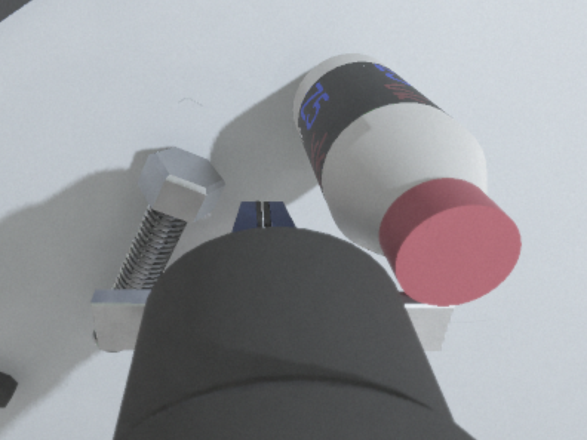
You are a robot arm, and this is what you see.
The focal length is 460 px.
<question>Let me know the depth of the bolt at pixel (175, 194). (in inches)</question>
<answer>7.2 inches</answer>
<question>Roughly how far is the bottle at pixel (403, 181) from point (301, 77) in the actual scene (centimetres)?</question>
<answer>9.3 centimetres</answer>
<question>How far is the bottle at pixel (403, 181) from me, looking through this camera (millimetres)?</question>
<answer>123 millimetres</answer>
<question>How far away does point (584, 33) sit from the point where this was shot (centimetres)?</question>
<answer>20.5 centimetres</answer>
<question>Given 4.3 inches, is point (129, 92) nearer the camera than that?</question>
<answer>no</answer>
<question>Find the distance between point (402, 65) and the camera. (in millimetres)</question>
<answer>200 millimetres</answer>
